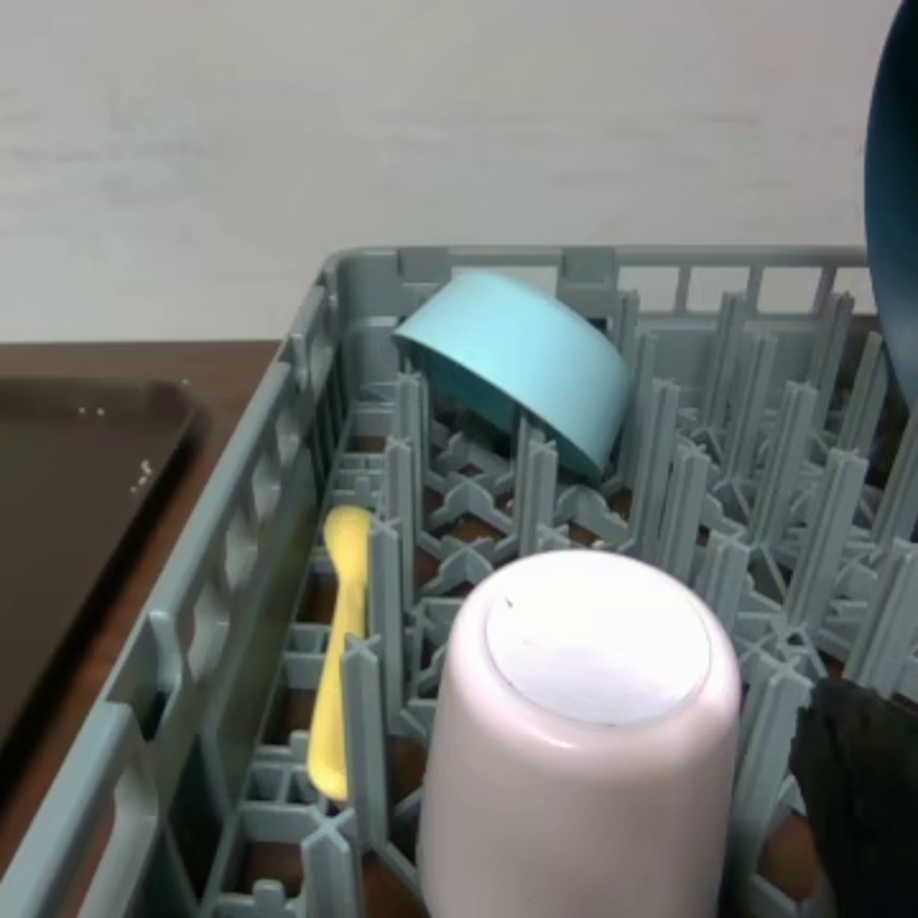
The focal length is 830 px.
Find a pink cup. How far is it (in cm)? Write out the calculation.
Position in the image: (580, 766)
Edge pixels: (434, 727), (733, 753)
Apparent span = sqrt((733 - 434)^2 + (753 - 727)^2) = 300 px
Physical span ≈ 5.9 cm
Distance = focal length * physical span / apparent span = 830 * 5.9 / 300 = 16.3 cm
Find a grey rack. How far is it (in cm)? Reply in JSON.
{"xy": [733, 498], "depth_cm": 40.6}
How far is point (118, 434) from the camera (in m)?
0.506
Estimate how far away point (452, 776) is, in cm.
17.3
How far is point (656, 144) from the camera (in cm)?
54.3
